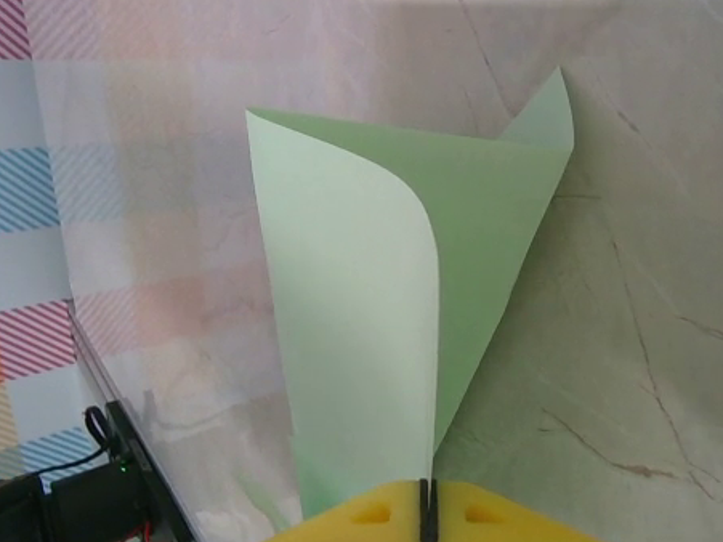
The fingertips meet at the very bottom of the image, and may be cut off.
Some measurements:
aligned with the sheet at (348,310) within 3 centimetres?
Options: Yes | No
Yes
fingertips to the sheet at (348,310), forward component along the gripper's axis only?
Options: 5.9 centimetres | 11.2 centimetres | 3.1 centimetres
5.9 centimetres
